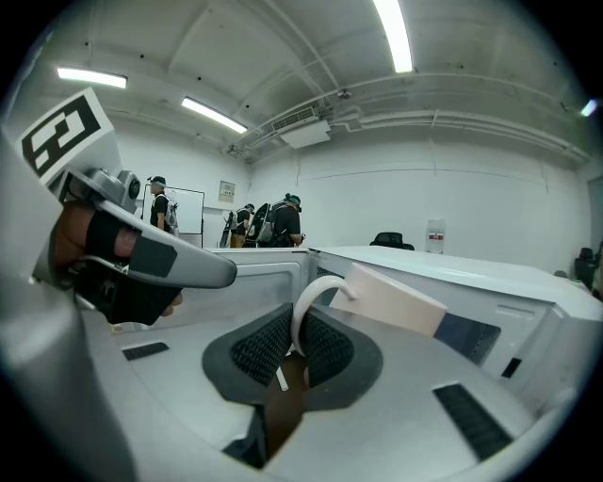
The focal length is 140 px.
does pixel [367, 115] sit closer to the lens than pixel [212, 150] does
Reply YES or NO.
YES
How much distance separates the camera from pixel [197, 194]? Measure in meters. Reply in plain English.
Somewhere near 2.59 m.
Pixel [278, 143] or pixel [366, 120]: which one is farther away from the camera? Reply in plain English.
Pixel [278, 143] is deeper.
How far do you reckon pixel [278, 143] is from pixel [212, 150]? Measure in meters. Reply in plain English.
Looks like 1.74 m.
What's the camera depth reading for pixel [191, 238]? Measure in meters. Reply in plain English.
The camera is 2.79 m from pixel [191, 238].
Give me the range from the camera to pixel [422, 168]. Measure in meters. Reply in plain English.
Depth: 1.70 m.
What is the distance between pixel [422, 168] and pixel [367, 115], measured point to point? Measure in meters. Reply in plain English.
I get 1.18 m.
